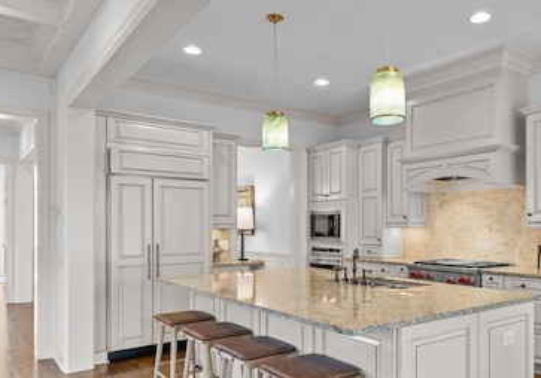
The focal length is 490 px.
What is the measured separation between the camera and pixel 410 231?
5.97m

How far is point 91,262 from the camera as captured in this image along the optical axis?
4.64m

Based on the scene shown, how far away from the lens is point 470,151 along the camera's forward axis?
14.7 feet

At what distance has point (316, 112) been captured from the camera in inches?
269

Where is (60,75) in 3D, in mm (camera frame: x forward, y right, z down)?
(4937, -1899, -1033)

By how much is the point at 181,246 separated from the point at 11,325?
307 cm

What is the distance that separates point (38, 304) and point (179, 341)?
138cm

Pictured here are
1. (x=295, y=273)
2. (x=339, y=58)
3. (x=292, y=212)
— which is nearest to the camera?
(x=295, y=273)

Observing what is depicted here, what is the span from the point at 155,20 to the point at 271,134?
1212 millimetres

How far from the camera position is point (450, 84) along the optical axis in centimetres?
472

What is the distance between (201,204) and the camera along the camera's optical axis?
5312 millimetres

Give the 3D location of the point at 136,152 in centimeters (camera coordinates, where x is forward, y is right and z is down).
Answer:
(499, -126, -34)

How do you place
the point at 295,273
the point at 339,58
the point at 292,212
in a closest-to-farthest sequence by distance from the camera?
the point at 295,273 < the point at 339,58 < the point at 292,212

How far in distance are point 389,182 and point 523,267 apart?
1900 mm

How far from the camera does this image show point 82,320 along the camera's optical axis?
457 cm

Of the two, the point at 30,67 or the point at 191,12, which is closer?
the point at 191,12

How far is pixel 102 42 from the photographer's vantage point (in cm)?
347

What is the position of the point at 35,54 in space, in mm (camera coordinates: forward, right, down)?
(4809, -2054, -1180)

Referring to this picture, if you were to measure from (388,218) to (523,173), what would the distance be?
174 cm

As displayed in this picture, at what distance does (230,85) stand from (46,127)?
1.90 metres

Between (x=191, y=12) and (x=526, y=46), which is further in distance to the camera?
(x=526, y=46)

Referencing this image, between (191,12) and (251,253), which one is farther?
(251,253)

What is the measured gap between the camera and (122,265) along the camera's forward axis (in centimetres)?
489
